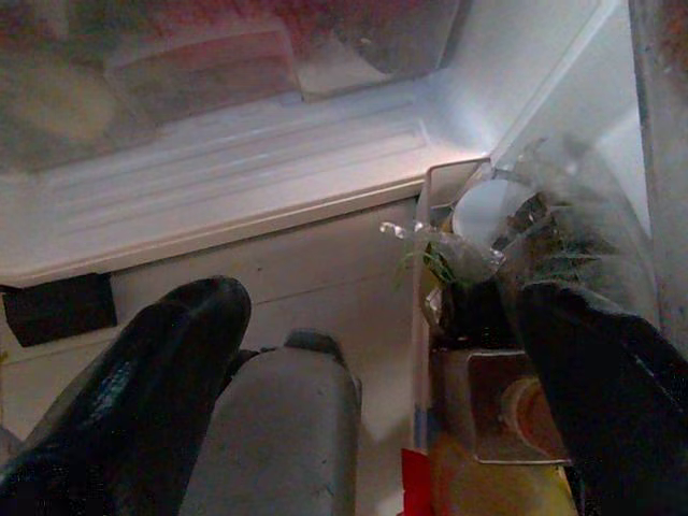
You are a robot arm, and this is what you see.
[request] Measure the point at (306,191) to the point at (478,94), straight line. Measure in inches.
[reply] 8.4
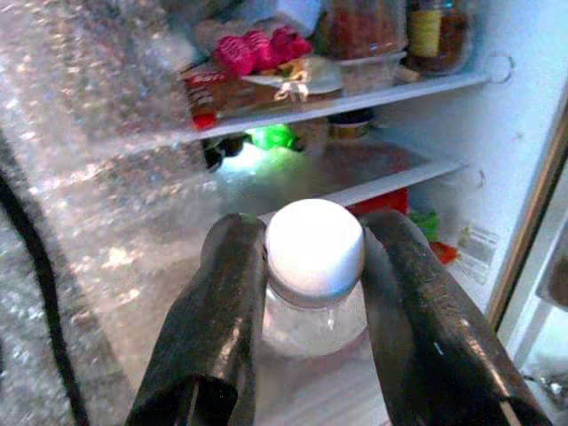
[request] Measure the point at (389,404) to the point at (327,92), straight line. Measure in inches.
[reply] 14.9
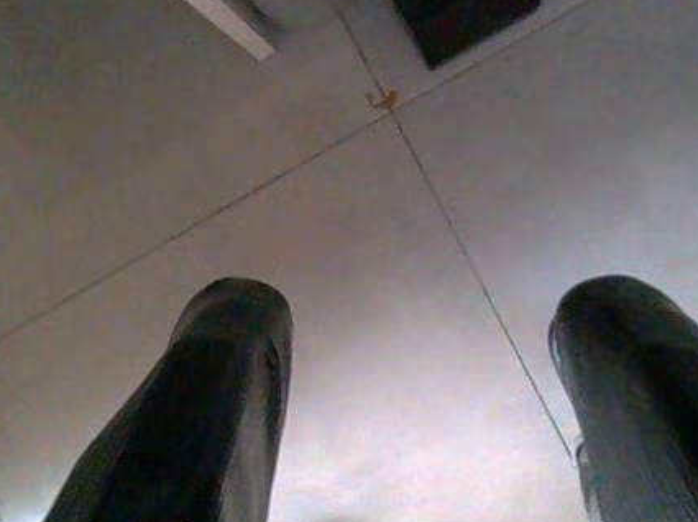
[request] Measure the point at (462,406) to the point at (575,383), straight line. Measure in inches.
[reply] 21.0
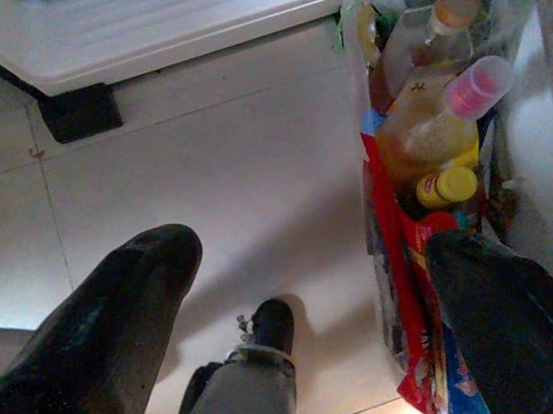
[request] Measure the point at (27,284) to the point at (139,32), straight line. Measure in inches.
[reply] 17.7
